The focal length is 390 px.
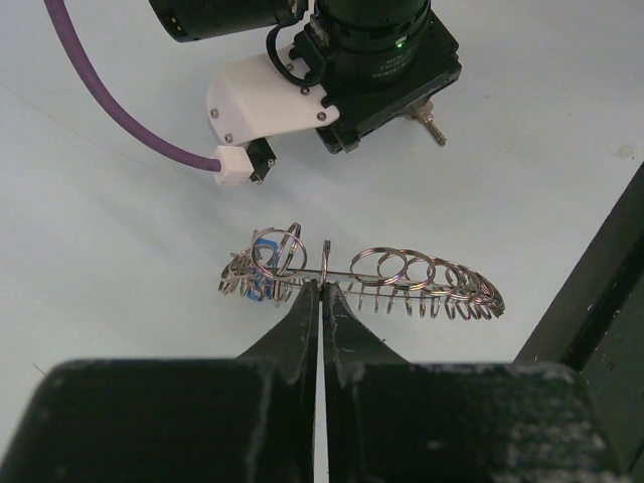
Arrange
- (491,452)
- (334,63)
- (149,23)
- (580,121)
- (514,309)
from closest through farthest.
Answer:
1. (491,452)
2. (334,63)
3. (514,309)
4. (580,121)
5. (149,23)

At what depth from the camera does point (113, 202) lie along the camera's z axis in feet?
1.172

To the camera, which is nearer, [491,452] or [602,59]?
[491,452]

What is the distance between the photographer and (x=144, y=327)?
1.094 feet

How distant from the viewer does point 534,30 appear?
1.139 ft

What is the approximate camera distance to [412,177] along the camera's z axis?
0.335 metres

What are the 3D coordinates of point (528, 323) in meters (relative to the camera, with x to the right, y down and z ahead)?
(0.159, 0.062, 0.306)

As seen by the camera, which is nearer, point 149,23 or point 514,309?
point 514,309

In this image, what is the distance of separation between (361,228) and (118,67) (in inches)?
11.36

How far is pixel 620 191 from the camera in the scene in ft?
1.038

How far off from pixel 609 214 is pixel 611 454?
356 mm

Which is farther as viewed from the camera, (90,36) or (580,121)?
(90,36)

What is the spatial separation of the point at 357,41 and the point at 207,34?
0.230ft

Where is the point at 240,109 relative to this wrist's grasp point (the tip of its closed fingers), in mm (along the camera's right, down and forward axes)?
(-45, -93, 67)

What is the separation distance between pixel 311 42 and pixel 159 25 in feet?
0.853

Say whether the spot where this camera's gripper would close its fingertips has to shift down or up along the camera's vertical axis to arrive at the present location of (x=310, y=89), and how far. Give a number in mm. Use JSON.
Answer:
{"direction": "up", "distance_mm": 107}

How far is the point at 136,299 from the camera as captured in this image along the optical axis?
0.339 meters

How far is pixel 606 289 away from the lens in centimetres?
30.9

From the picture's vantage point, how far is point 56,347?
33.8 centimetres

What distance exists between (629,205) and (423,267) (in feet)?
0.579

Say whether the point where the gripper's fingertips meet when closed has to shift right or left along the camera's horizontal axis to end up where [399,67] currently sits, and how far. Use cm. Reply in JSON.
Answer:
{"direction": "right", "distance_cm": 4.2}

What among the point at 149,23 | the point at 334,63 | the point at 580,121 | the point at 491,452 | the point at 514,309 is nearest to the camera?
the point at 491,452

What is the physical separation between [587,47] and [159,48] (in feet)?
1.292

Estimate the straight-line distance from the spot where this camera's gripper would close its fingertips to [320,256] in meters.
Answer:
0.181

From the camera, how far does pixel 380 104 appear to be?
22.6 centimetres

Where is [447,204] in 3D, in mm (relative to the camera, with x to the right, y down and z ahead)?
(102, -33, 328)

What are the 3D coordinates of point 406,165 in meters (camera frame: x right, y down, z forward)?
(0.069, -0.068, 0.337)
